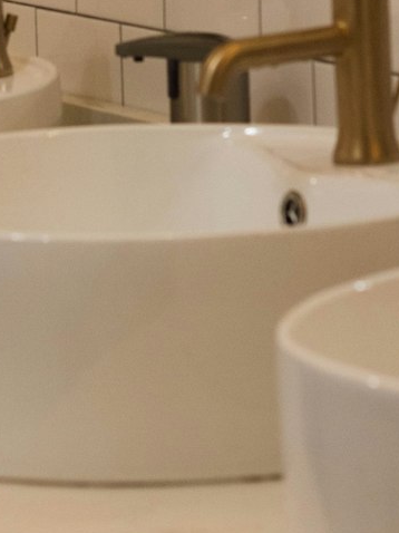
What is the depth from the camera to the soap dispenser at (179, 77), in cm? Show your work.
Opposite edges: (115, 46), (249, 122)
Real size across the line of sight ~ 12.2 cm
Size in the image = sqrt((249 - 115)**2 + (122 - 46)**2) = 154 px
Focal length ~ 3640 px
Distance from the camera = focal length * real size / size in the image = 3640 * 12.2 / 154 = 288.4 cm
